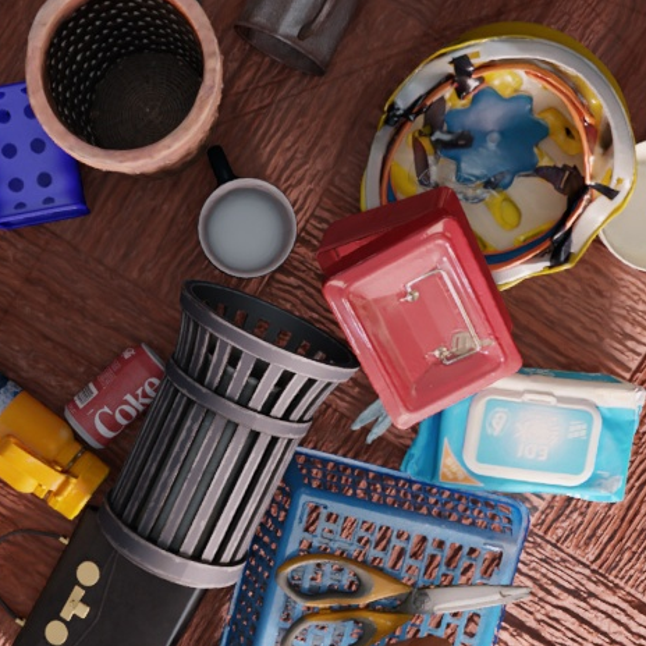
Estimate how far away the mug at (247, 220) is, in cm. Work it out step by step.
Endpoints: (220, 146), (220, 271)
Real span ~ 11.0 cm
Span in pixels = 271 - 146 = 125 px
Focal length ~ 1280 px
Distance = focal length * real span / span in pixels = 1280 * 11.0 / 125 = 112.6 cm
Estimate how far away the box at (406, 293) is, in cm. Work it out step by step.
Endpoints: (374, 207), (458, 400)
Real span ~ 17.8 cm
Span in pixels = sqrt((458 - 374)**2 + (400 - 207)**2) = 210 px
Distance = focal length * real span / span in pixels = 1280 * 17.8 / 210 = 108.5 cm
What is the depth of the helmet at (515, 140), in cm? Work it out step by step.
Endpoints: (400, 83), (621, 210)
Real span ~ 21.9 cm
Span in pixels = sqrt((621 - 400)**2 + (210 - 83)**2) = 255 px
Distance = focal length * real span / span in pixels = 1280 * 21.9 / 255 = 109.9 cm
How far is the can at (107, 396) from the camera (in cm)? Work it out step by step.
Endpoints: (75, 434), (160, 358)
Real span ~ 10.4 cm
Span in pixels = sqrt((160 - 75)**2 + (434 - 358)**2) = 114 px
Distance = focal length * real span / span in pixels = 1280 * 10.4 / 114 = 116.8 cm
